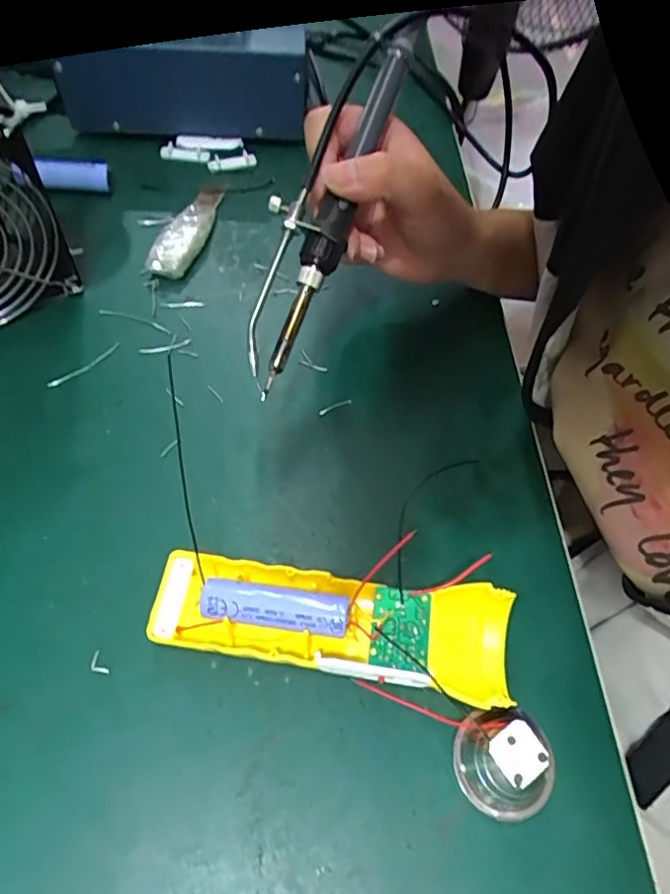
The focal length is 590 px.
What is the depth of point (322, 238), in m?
0.281
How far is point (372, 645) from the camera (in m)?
0.258
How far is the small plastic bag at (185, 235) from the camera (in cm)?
41.4
